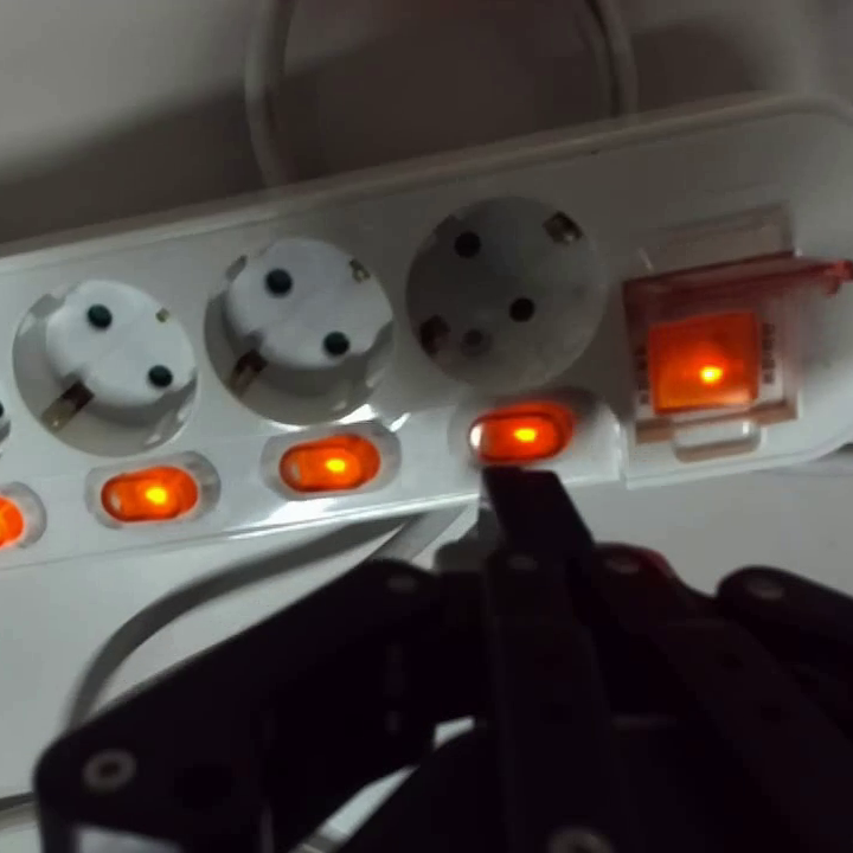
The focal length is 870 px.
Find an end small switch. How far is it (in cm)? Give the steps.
Position in the image: (524, 436)
Edges: (472, 446), (575, 421)
Apparent span = √((575 - 472)² + (446 - 421)²) = 106 px
Physical span ≈ 2.3 cm
Depth = focal length · physical span / apparent span = 870 · 2.3 / 106 = 18.9 cm
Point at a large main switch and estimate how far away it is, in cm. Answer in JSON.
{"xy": [705, 361], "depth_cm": 17.8}
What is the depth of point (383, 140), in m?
0.21
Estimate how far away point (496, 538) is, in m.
0.15
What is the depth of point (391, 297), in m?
0.18
